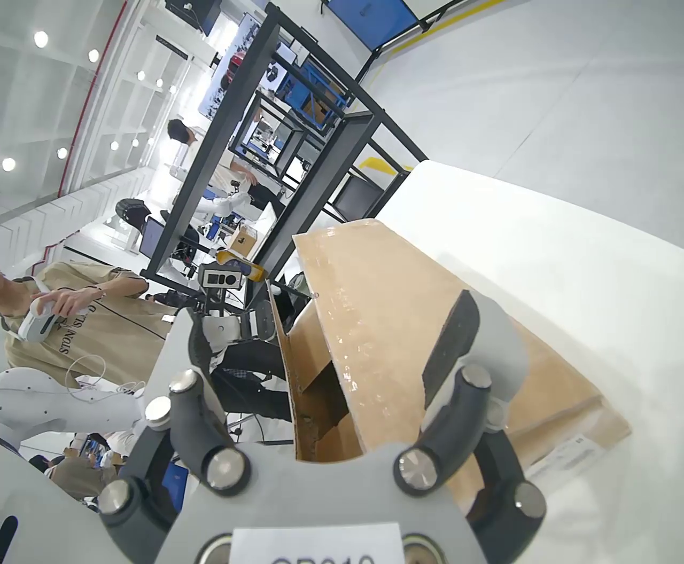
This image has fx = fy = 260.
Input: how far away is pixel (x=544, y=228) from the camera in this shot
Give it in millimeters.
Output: Approximately 319 mm.
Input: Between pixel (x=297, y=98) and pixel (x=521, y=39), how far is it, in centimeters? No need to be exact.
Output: Approximately 253 cm.
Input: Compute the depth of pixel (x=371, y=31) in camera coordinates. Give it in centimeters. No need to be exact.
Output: Approximately 303 cm.
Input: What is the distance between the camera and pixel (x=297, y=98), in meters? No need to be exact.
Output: Approximately 3.17 m.
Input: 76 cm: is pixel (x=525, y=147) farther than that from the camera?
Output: Yes.
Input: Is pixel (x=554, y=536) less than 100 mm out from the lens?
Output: No.
